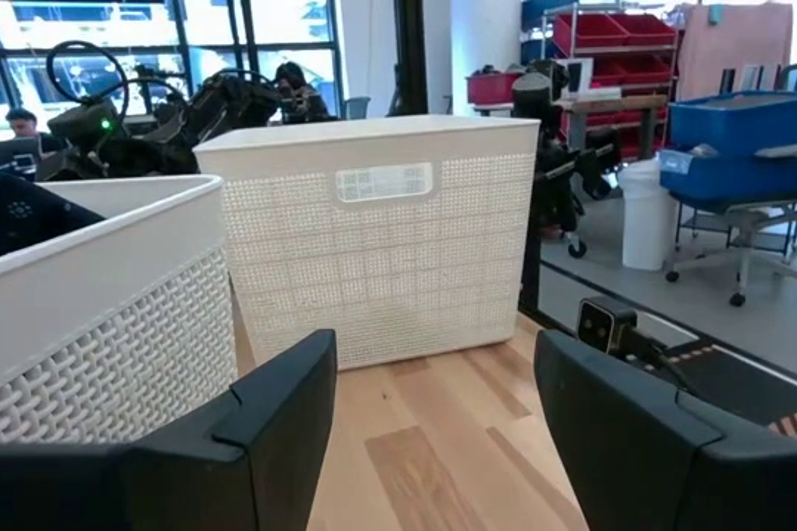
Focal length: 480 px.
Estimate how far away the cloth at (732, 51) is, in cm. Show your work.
Physical span: about 73.3 cm
Edge pixels: (680, 53), (790, 49)
Apparent span = sqrt((790 - 680)^2 + (53 - 49)^2) = 110 px
Depth = focal length * physical span / apparent span = 480 * 73.3 / 110 = 319.9 cm
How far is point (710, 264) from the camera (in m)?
2.572
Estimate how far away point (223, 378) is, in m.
0.200
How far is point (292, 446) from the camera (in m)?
0.075
